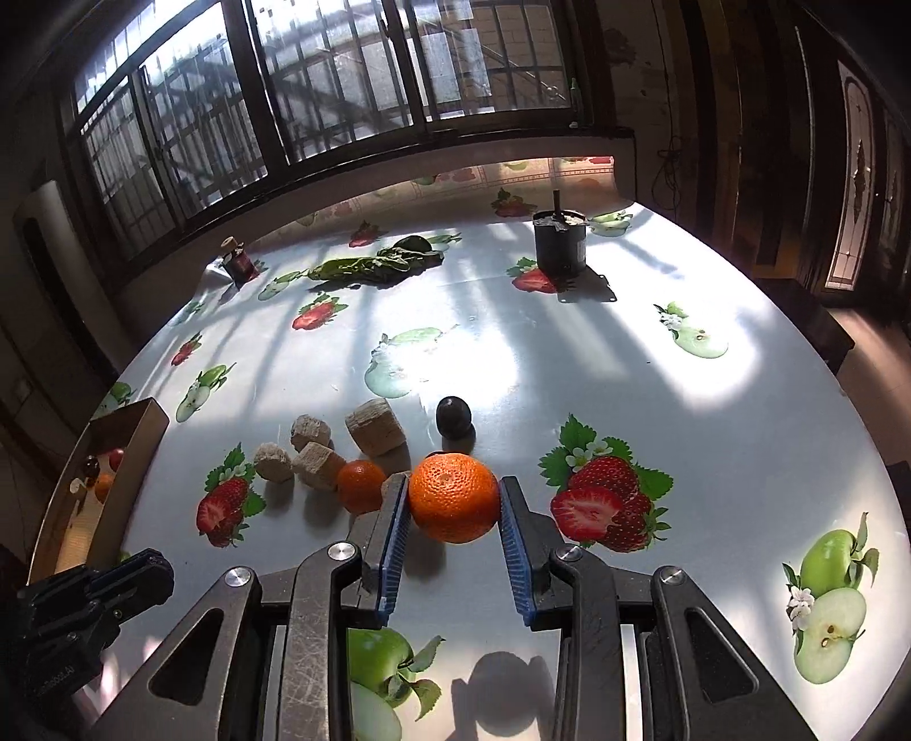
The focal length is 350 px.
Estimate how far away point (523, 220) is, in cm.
49.4
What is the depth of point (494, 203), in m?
0.542
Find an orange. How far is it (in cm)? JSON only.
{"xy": [454, 492], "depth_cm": 10.2}
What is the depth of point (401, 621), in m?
0.148
